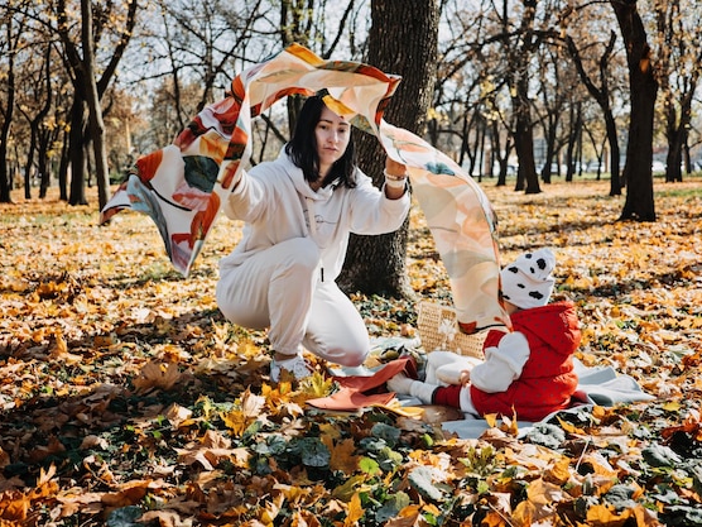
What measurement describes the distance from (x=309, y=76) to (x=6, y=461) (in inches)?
88.3

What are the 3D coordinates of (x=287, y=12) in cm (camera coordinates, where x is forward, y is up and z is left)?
(1530, 614, 156)

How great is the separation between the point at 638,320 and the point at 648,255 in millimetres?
3202

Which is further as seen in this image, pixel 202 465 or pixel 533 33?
pixel 533 33

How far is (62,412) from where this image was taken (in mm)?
3201

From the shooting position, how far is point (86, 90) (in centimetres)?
1260

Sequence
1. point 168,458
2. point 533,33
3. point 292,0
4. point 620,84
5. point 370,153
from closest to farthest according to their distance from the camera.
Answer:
1. point 168,458
2. point 370,153
3. point 533,33
4. point 292,0
5. point 620,84

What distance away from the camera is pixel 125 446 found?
2752 millimetres

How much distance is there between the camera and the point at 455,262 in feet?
10.8

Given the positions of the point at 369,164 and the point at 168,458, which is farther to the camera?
the point at 369,164

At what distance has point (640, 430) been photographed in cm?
291

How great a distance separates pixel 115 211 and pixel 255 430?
1170mm

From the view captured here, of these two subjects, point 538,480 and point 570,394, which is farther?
point 570,394

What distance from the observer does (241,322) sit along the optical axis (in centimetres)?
387

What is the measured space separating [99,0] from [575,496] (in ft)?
54.3

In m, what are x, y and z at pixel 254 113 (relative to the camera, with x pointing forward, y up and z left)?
(3.43, 0.82, 0.53)

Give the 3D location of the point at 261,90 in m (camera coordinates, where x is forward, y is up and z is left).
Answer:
(3.26, 0.90, 0.46)

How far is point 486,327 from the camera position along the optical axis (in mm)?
3142

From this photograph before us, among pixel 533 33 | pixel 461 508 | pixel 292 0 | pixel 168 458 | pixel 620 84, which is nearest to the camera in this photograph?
pixel 461 508

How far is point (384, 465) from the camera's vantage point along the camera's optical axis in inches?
101

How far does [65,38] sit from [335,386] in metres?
12.9

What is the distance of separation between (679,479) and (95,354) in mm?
3500

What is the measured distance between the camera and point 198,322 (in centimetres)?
514
